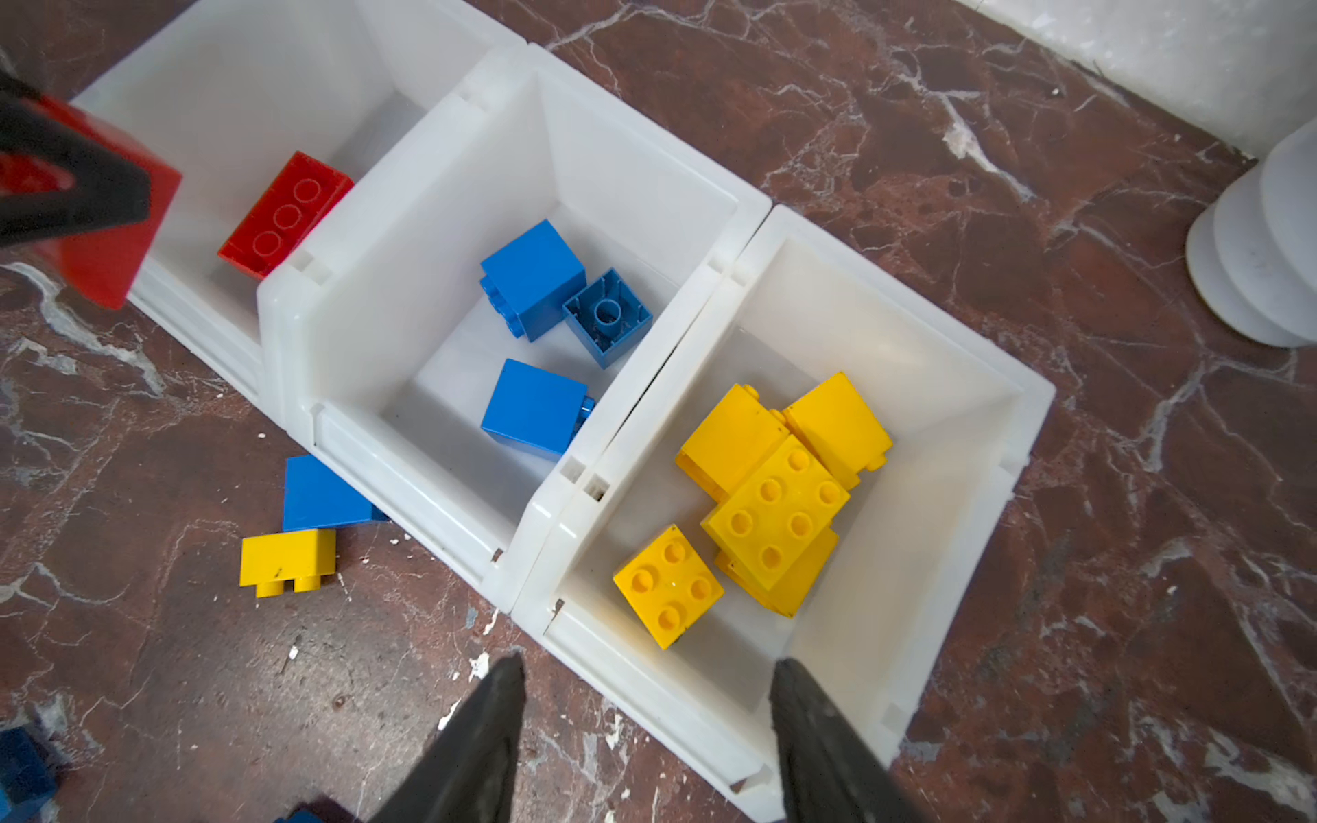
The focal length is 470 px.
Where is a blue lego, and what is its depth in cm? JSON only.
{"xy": [532, 278], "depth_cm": 21.8}
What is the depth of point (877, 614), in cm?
16.8
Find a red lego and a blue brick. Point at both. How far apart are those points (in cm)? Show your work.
Red lego: pixel (309, 186), depth: about 23.9 cm
Blue brick: pixel (322, 504), depth: about 20.8 cm
Offset across the image: about 15.0 cm
Depth offset = 23.9 - 20.8 = 3.1 cm
Distance = sqrt(offset across the image^2 + depth offset^2) = sqrt(15.0^2 + 3.1^2) = 15.3 cm
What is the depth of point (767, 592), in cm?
18.9
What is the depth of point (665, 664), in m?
0.18
